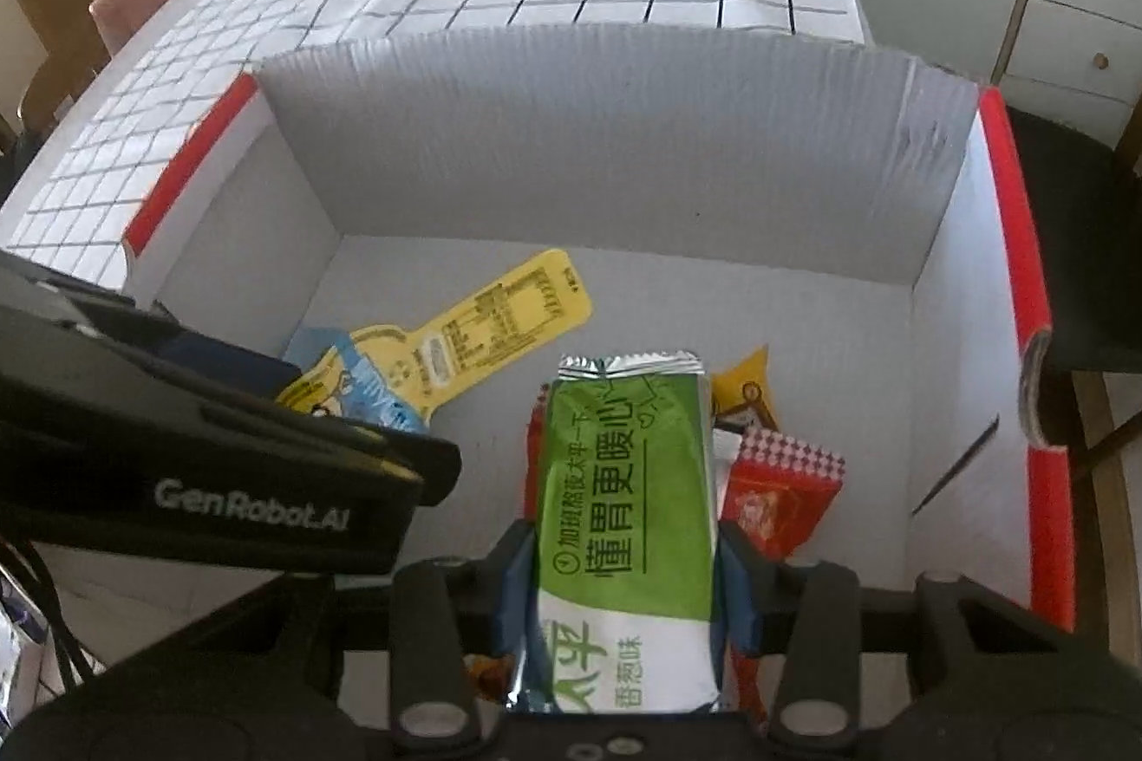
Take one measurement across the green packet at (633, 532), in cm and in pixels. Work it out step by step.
Actual size ≈ 3.6 cm
Edges: (538, 534), (715, 531)
Apparent size = √((715 - 538)² + (534 - 531)²) = 177 px
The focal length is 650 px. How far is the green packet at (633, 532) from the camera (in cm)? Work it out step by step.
Depth = focal length · actual size / apparent size = 650 · 3.6 / 177 = 13.2 cm
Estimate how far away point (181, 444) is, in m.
0.067
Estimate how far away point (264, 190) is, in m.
0.234
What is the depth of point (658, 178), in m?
0.232
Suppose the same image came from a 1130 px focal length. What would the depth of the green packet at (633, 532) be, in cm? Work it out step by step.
Depth = focal length · actual size / apparent size = 1130 · 3.6 / 177 = 23.0 cm
